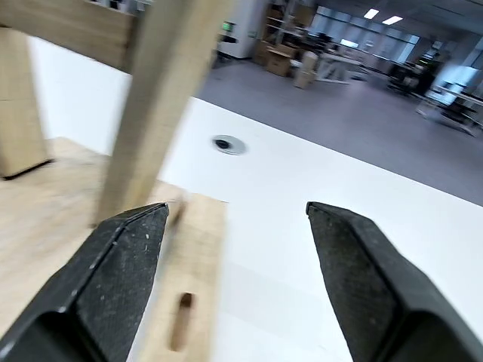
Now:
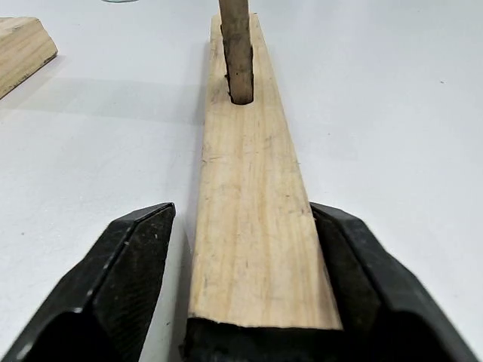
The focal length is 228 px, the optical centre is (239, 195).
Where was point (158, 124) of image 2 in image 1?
[265, 331]
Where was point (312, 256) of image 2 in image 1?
out of view
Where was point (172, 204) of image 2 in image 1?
on the gripper
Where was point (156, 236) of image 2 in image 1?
on the gripper
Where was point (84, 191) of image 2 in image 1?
out of view
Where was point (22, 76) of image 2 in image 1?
hidden
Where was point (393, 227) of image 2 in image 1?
out of view
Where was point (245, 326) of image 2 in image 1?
out of view
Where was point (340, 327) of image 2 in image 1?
on the gripper
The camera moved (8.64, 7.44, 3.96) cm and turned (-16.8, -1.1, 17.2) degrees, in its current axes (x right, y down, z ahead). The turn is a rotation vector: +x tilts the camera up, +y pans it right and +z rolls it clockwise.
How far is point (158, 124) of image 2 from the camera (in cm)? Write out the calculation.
Match in image 1: (265, 331)
Lens distortion: small
Without the rotation = (265, 331) rotated by (16.8, 1.1, -17.2) degrees = (292, 241)
Parallax in x = 292 - 158 = 134 px
Pixels from centre = 292 - 239 = 53 px
Depth = (focal length * move right - pixels from centre * move ahead) / parallax = (228 * 8.64 - 53 * 3.96) / 134 = (1969.92 - 209.88) / 134 = 1760.04 / 134 = 13.1 cm
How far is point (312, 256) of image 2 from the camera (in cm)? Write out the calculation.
Match in image 1: out of view, so can't triangulate
Depth: about 7.0 cm
